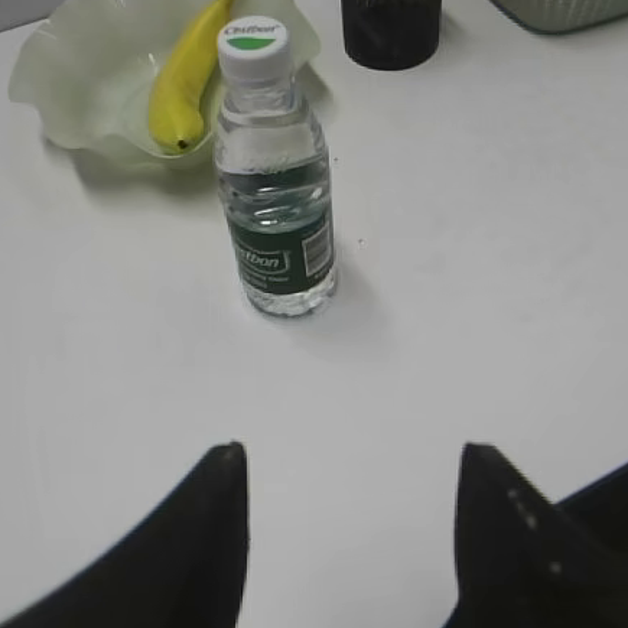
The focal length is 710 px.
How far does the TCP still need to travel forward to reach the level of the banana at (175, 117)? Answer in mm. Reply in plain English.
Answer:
For the fingertips to be even with the banana at (175, 117), the arm must advance 360 millimetres.
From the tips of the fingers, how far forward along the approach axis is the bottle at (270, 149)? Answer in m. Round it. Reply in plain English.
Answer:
The forward distance from the fingertips along the gripper's pointing direction to the bottle at (270, 149) is 0.23 metres.
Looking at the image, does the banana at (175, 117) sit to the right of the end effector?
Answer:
No.
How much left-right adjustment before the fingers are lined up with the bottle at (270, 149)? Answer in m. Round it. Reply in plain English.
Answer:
For the fingers to line up with the bottle at (270, 149), the hand should shift 0.03 metres left.
